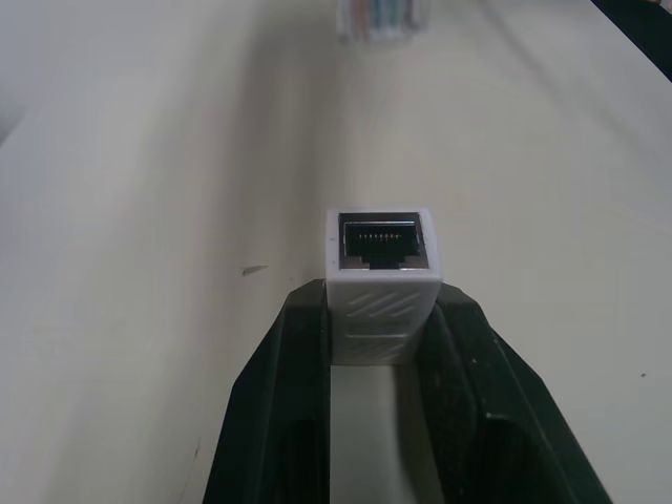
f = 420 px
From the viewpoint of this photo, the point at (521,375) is 0.064 meters away.
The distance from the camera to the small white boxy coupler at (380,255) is 0.076 meters.
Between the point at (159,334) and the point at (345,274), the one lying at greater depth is the point at (159,334).
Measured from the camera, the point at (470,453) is 0.062 meters away.
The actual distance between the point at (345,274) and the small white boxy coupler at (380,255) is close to 0.008 meters.
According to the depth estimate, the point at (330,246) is 0.076 meters from the camera.
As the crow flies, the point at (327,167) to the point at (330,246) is 0.075 meters.
